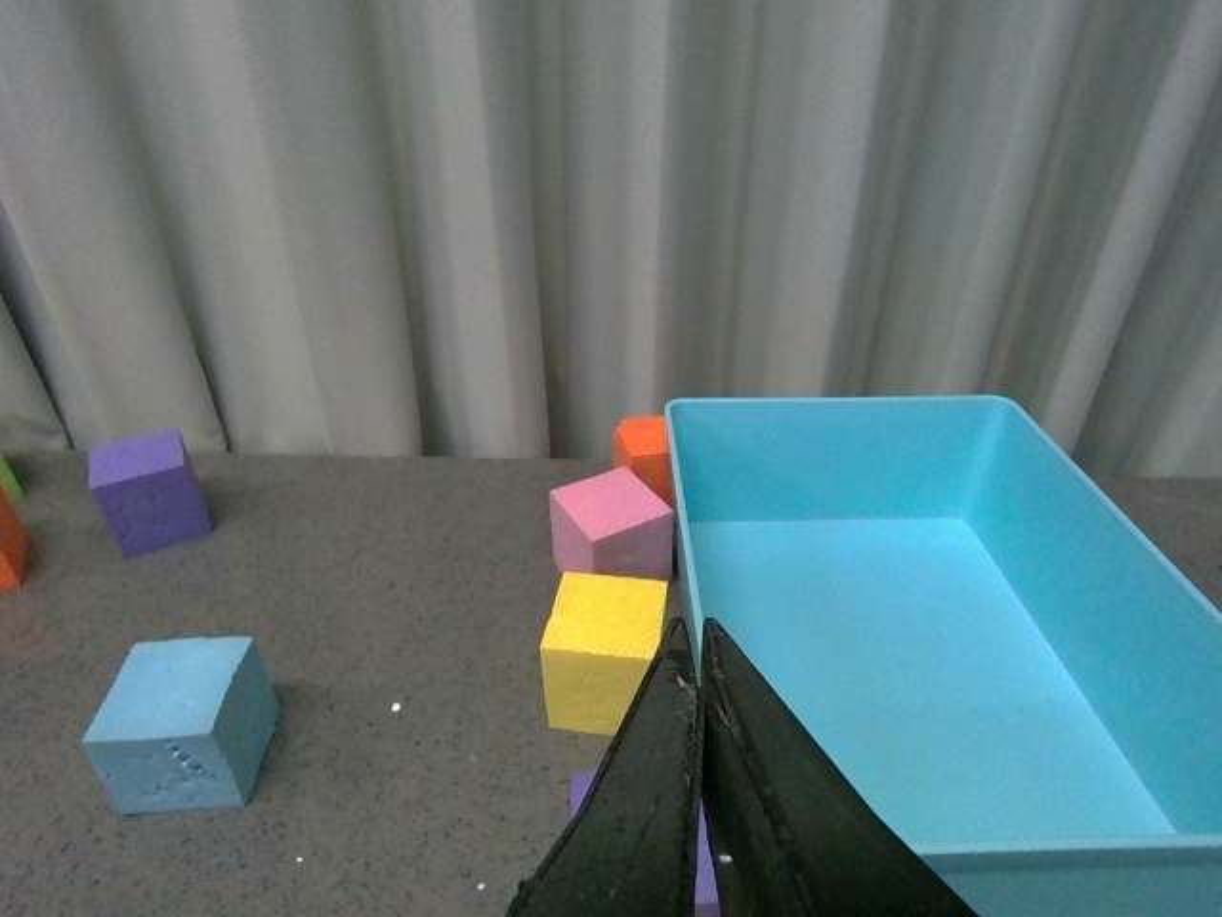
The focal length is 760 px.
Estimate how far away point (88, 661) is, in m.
0.461
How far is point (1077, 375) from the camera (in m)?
0.615
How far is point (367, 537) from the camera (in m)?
0.565
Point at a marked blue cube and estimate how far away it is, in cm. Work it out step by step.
Pixel: (184, 725)
Edge pixels: (89, 730), (276, 718)
Apparent size = sqrt((276 - 89)^2 + (730 - 718)^2) = 187 px
True size: about 8.8 cm
Distance = focal length * true size / apparent size = 760 * 8.8 / 187 = 35.8 cm
